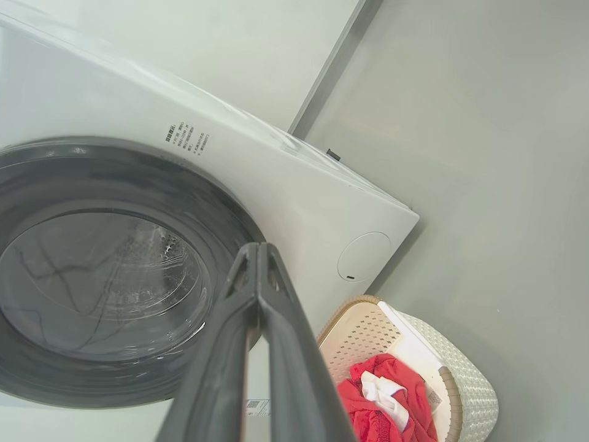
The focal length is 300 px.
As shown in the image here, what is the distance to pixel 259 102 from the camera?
1.002 meters

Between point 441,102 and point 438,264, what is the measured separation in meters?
0.337

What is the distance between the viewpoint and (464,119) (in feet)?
1.941

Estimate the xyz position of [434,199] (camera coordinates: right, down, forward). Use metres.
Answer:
(0.259, -0.038, 0.591)

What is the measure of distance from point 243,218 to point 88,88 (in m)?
0.227

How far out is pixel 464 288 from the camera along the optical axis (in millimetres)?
485

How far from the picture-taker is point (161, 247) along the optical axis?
1.527 ft

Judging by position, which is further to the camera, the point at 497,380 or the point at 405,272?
the point at 405,272

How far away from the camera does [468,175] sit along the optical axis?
1.788 feet

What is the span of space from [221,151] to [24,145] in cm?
21.6

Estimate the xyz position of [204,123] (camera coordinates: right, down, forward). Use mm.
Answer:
(-111, -119, 376)

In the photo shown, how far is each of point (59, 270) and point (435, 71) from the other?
0.808 metres

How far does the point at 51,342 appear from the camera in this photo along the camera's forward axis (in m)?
0.441

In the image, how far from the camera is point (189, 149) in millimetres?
381

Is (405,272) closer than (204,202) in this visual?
No

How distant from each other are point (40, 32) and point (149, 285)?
0.363 meters

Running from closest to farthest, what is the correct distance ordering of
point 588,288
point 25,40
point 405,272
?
point 25,40, point 588,288, point 405,272

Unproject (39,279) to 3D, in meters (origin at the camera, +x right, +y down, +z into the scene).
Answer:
(-0.374, 0.085, 0.409)

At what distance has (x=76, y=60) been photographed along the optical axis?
307mm

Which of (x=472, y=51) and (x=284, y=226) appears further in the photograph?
(x=472, y=51)

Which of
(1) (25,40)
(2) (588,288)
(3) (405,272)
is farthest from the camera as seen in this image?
(3) (405,272)

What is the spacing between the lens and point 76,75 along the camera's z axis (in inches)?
12.28

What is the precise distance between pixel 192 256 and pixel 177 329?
6.38 inches
